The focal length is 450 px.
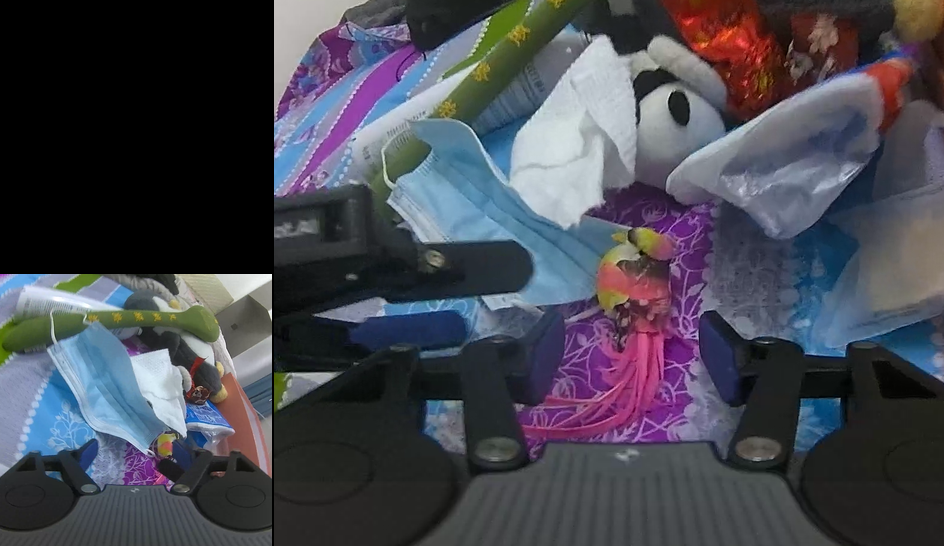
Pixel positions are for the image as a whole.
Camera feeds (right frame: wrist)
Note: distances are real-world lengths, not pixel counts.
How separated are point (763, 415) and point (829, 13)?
0.708 ft

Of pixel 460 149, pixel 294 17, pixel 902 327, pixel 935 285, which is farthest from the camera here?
pixel 294 17

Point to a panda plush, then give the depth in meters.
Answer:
(682, 113), 0.201 meters

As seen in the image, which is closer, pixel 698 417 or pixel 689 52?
pixel 698 417

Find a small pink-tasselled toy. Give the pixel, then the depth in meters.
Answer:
(634, 287), 0.176 meters

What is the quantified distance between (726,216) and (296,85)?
3.014ft

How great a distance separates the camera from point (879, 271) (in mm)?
152

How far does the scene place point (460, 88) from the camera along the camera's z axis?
11.21 inches

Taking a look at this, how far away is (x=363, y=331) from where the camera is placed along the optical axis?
0.18 meters

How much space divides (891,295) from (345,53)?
867mm

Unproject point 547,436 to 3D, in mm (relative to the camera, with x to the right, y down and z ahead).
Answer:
(-26, 70, 180)

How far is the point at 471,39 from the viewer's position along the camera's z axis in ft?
1.53

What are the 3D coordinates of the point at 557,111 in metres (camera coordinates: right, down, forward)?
(-0.030, -0.091, 0.240)

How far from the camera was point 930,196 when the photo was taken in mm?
155

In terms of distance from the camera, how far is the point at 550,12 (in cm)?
26.1

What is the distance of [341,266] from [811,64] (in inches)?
8.78

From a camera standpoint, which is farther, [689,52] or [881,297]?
[689,52]

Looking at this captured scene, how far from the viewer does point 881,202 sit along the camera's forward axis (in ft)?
0.57

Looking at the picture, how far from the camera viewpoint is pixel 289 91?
698 millimetres
